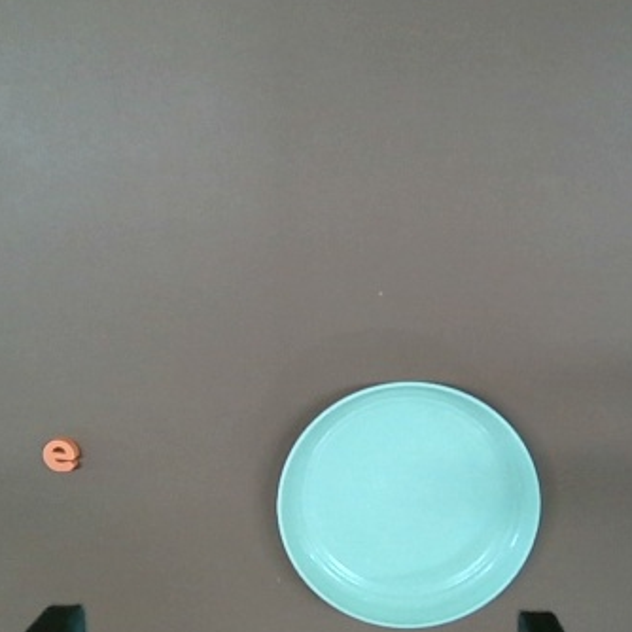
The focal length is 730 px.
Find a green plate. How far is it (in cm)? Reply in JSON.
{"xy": [409, 502], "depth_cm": 57.1}
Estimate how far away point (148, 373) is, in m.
0.557
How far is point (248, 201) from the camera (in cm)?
53.0
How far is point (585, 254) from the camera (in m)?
0.534
